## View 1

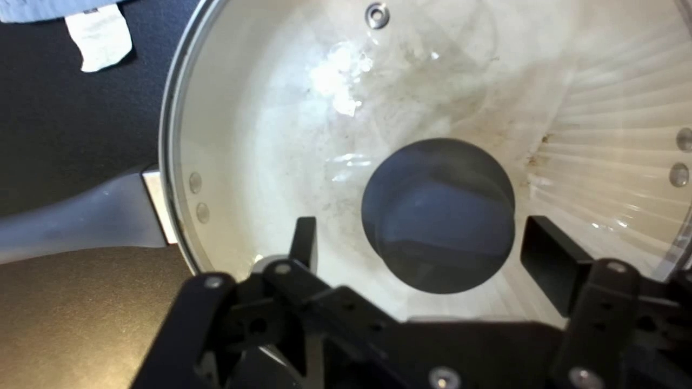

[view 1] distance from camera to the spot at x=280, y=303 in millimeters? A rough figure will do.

107 mm, roughly.

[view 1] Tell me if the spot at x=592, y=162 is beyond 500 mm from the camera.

no

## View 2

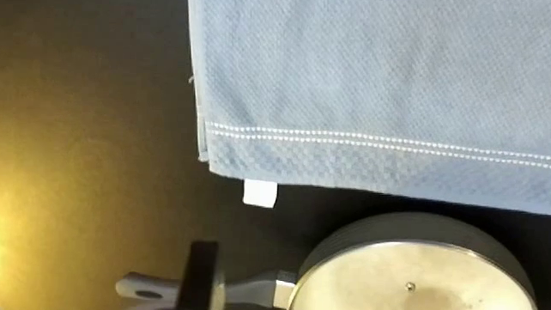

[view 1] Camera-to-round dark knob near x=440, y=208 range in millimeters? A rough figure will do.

It's roughly 147 mm from the lens.

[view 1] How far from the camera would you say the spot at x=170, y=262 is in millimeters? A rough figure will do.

That's 301 mm.

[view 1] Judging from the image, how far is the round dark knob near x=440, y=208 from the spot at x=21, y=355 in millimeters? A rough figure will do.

Approximately 391 mm.

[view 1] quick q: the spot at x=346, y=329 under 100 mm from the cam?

yes

